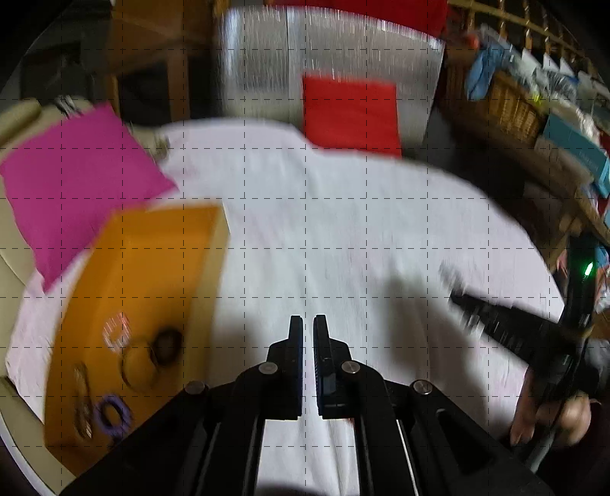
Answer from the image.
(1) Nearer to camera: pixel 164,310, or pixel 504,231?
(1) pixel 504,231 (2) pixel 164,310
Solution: (2)
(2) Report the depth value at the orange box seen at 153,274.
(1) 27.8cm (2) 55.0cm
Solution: (1)
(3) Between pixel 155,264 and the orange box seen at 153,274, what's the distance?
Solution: 2.1cm
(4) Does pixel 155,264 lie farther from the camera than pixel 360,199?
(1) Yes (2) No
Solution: (2)
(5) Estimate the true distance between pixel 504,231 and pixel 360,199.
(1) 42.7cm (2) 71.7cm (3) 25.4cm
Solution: (1)
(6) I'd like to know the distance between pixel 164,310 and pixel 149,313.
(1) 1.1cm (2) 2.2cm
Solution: (2)
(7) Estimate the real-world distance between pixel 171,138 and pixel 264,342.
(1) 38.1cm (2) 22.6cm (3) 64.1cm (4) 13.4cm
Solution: (3)
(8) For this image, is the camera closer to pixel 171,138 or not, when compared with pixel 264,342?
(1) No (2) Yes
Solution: (1)
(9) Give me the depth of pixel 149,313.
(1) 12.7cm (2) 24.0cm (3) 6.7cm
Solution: (2)
